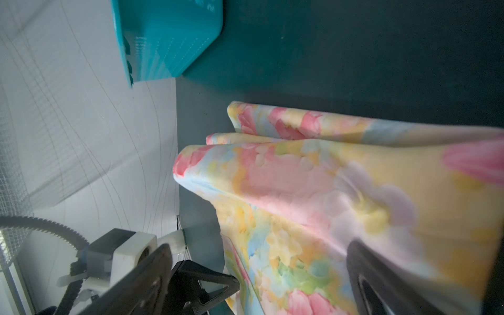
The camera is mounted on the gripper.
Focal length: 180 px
(1) Please report the left/right offset of the teal plastic basket at pixel x=165, y=31 from the gripper. Answer in cm. Number only. Use signs: + is right.
Solution: -9.1
(2) How far past the fingertips, in the pointing direction, is the teal plastic basket at pixel x=165, y=31? Answer in cm. Number only.
Solution: 15.0
(3) From the wrist camera view, how far is the floral cloth at pixel x=308, y=182 from the fingertips? Answer in cm. Number only.
Solution: 4.6
(4) Need the vertical delta between the gripper's pointing axis and the teal plastic basket at pixel x=165, y=31 in tool coordinates. Answer in cm. Number only. Positive means up.
Solution: +11.1
